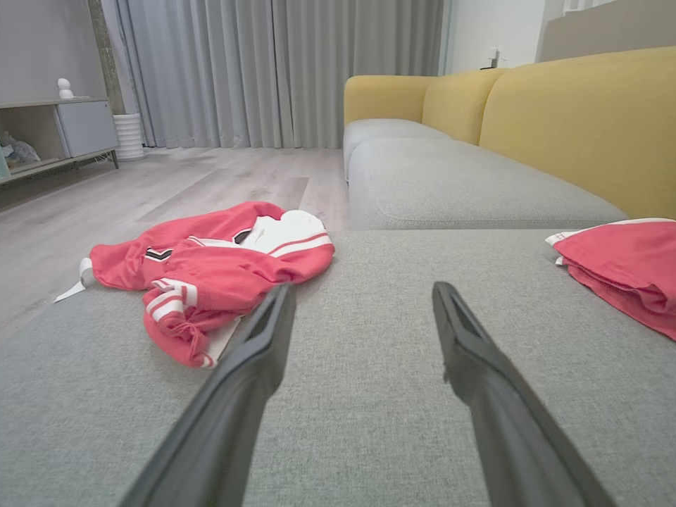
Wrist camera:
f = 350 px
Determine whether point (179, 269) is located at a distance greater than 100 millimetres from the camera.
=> Yes
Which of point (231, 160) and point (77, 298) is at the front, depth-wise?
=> Point (77, 298)
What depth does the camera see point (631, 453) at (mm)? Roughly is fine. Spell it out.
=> One hundred seventy millimetres
